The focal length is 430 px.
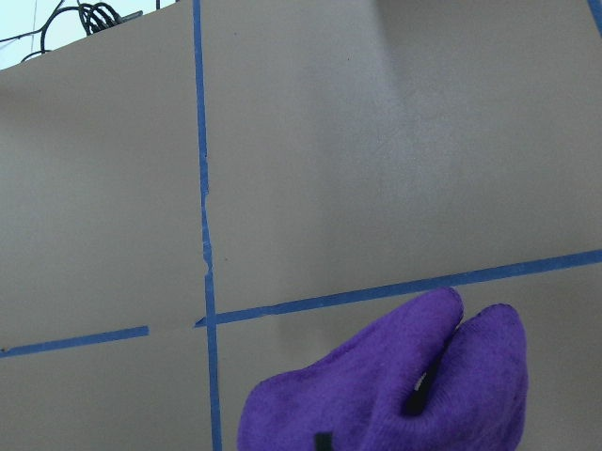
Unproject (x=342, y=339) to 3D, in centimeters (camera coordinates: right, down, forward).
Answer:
(3.6, 10.2, 38.3)

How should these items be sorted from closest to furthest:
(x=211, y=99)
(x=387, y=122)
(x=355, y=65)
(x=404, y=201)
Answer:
1. (x=404, y=201)
2. (x=387, y=122)
3. (x=355, y=65)
4. (x=211, y=99)

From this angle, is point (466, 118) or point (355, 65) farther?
point (355, 65)

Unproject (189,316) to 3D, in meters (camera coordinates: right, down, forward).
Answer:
(-0.113, 0.092, 0.436)

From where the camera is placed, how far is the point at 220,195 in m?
0.462

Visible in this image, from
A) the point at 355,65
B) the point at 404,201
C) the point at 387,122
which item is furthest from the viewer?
the point at 355,65

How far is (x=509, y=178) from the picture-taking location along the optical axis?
376 millimetres

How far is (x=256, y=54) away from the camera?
495mm

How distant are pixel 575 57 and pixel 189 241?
0.405 metres

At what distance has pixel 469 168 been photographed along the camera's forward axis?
388 mm

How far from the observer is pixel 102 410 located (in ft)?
1.444

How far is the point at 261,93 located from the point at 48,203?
297mm

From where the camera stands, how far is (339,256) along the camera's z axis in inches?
15.92

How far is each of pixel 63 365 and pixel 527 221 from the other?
1.586 feet

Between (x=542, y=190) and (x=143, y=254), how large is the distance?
39.4 centimetres

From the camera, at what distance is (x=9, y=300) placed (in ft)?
1.691

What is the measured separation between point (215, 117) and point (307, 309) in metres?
0.240

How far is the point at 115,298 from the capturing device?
469mm

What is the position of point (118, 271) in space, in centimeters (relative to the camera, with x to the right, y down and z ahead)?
(-20.1, 5.2, 47.7)

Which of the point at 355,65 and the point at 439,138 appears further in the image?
the point at 355,65

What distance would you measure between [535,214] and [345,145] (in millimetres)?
181

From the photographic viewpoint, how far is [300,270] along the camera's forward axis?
41.3cm

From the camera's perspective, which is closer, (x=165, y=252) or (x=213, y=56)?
(x=165, y=252)
